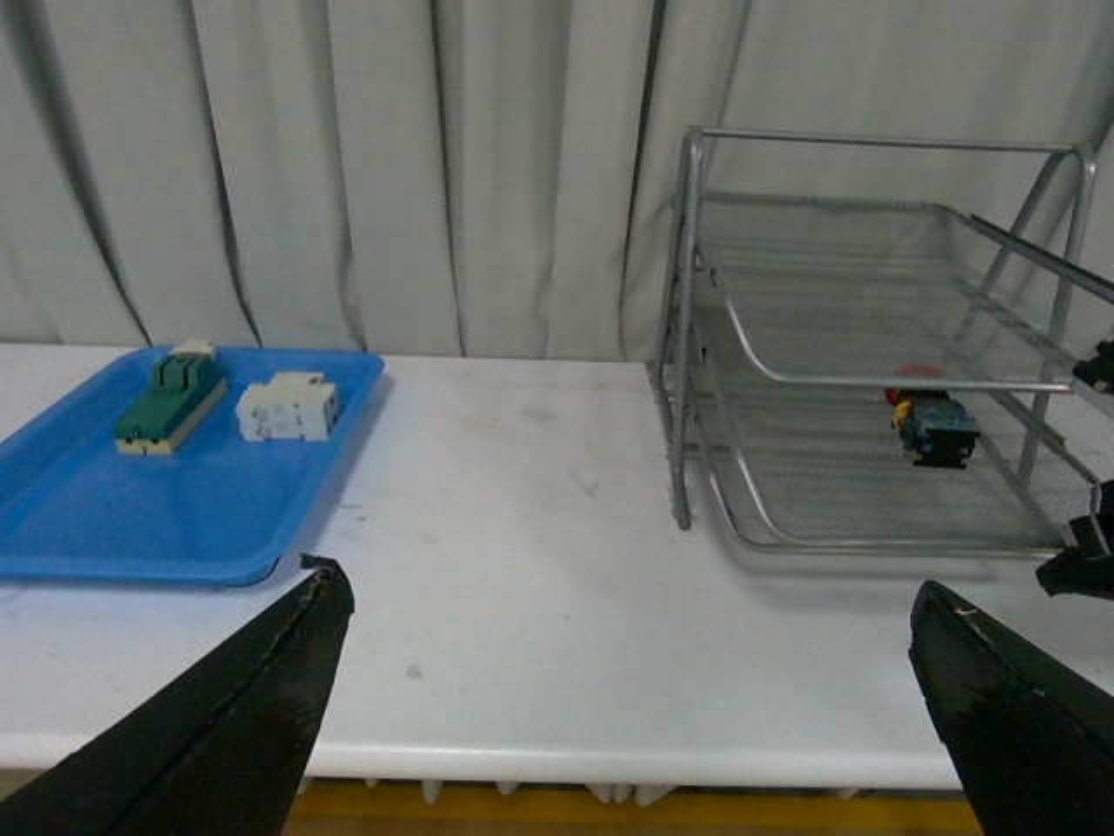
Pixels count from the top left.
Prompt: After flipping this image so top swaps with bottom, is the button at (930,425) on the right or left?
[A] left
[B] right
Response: [B]

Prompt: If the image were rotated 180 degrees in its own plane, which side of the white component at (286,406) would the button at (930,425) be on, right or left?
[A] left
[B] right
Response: [A]

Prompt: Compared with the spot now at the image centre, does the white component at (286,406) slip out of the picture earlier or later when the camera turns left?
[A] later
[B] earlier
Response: [A]

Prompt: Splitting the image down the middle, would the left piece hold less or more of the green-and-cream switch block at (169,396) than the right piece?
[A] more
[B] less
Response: [A]

